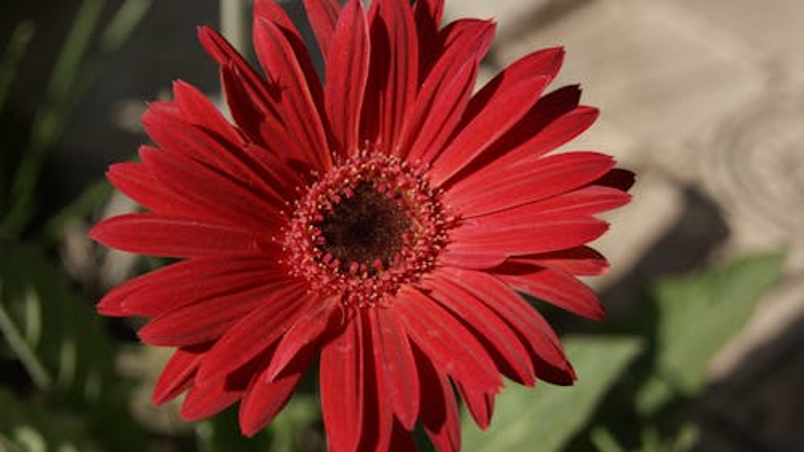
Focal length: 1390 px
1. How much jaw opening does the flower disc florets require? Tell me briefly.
About 1.0 inches across.
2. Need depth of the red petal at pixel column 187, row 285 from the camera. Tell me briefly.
8.6 inches or so.
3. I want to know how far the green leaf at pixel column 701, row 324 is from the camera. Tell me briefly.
Its depth is about 12.1 inches.
